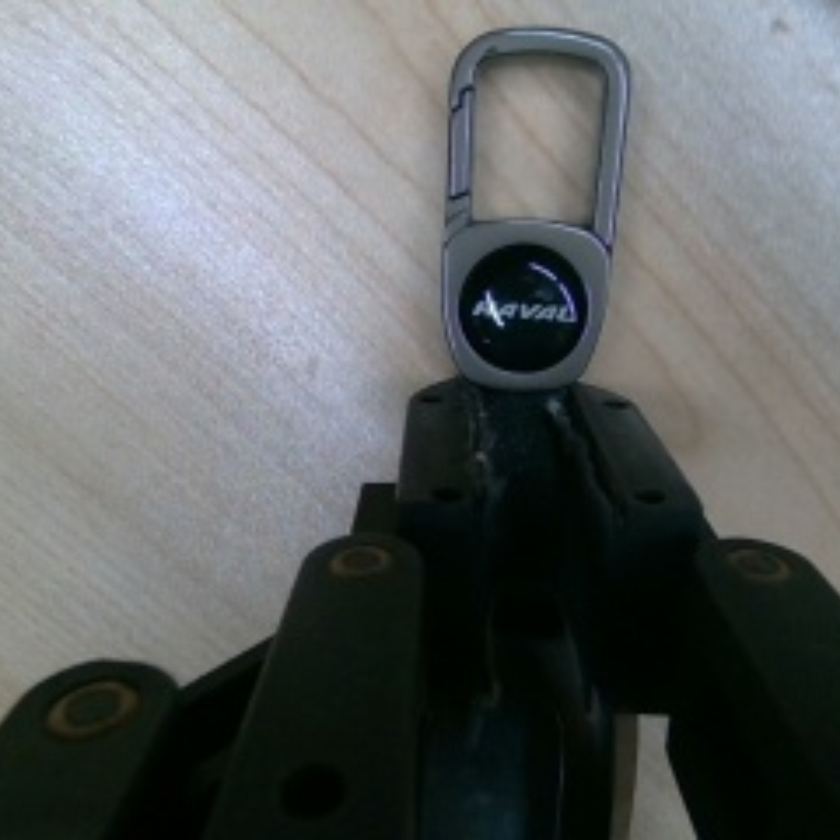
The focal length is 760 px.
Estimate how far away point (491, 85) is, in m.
0.094
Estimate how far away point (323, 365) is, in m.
0.106
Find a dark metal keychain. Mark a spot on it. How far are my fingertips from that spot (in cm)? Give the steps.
Where the fingertips would meet: pixel (514, 464), depth ≈ 11.2 cm
Dark metal keychain: pixel (523, 264), depth ≈ 7.9 cm
Forward = object depth − fingertip depth = 7.9 − 11.2 = -3.3 cm
Right of the fingertips ≈ -0.2 cm
Down from the fingertips ≈ -2.3 cm
Distance = √(forward² + right² + down²) = √((-3.3)² + (-0.2)² + (-2.3)²) = 4.0 cm
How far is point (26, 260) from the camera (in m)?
0.104
